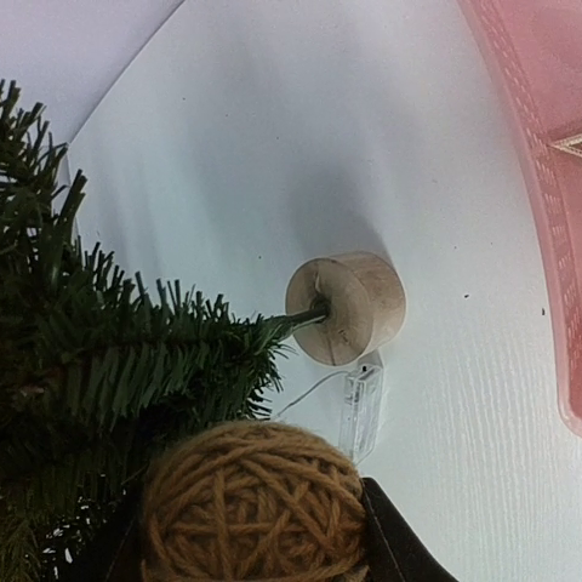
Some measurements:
<question>Tell me how the hand must move, in its own frame, to be at the pink basket seen at (545, 47). In cm, please.</question>
<answer>17.3 cm to the right, 13.9 cm up, 15.9 cm forward</answer>
<question>how far up or down should you move the gripper, in its own frame, to line up on the brown twine ball seen at (254, 500)? In cm, please.</question>
<answer>2.0 cm up</answer>
